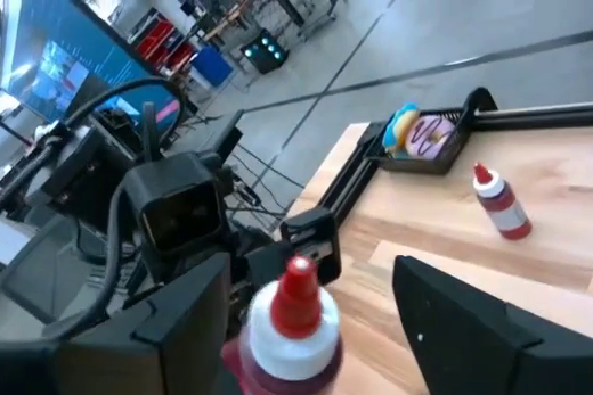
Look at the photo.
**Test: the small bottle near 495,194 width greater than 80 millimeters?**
No.

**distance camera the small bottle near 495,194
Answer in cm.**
40.2 centimeters.

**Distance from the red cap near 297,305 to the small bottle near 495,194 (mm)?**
378 millimeters.

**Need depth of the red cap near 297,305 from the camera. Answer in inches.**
4.2 inches.

